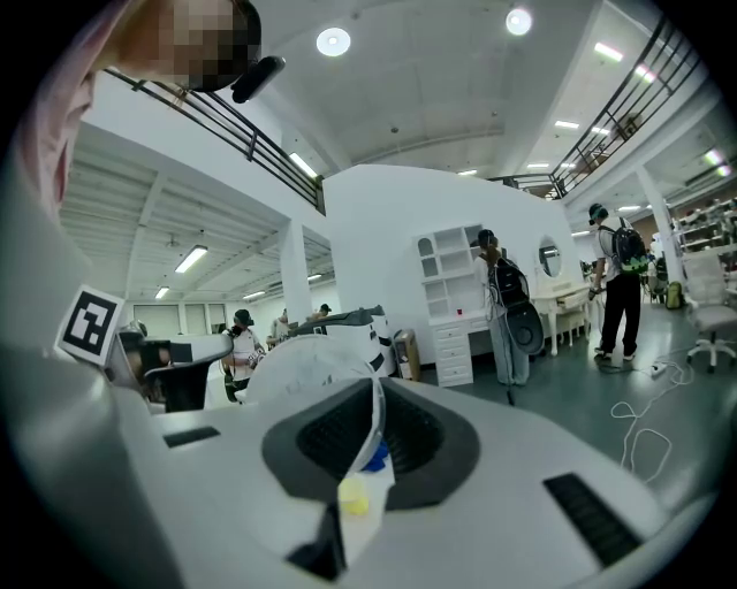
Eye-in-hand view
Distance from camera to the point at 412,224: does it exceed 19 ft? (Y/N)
N
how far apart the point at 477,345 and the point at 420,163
About 20.3 ft
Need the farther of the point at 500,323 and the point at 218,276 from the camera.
The point at 218,276
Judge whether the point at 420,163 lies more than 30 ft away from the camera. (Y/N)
N
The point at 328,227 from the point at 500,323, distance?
About 9.1 ft
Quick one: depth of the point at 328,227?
About 9.1 ft
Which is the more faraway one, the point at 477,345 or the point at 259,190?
The point at 477,345
